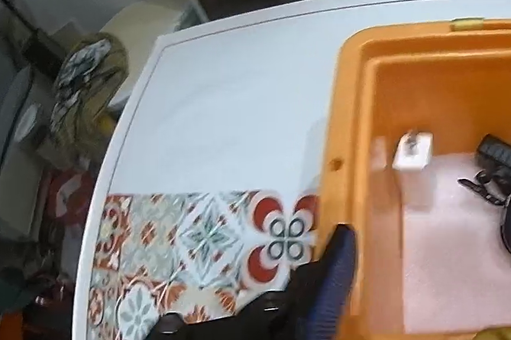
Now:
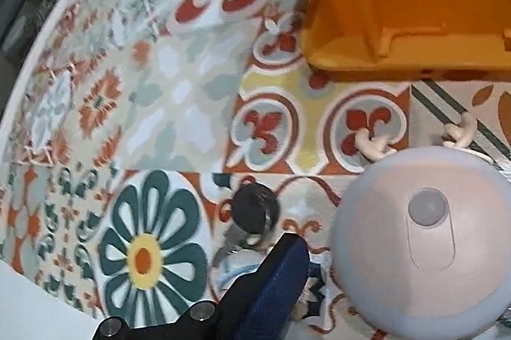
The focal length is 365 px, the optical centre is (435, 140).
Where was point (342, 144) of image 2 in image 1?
out of view
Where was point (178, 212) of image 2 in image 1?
out of view
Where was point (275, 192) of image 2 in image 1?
out of view
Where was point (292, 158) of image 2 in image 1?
out of view
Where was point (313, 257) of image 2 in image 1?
out of view
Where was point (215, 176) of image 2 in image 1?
out of view
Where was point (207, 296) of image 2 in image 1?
out of view
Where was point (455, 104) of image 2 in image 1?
out of view
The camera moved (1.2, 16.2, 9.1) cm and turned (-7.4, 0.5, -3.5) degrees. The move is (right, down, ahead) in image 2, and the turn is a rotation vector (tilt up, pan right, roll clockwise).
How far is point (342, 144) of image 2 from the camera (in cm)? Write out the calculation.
Match in image 1: out of view, so can't triangulate
Depth by eye ≈ 16.1 cm
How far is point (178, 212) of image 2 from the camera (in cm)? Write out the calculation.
Match in image 1: out of view, so can't triangulate
Depth by eye ≈ 14.6 cm
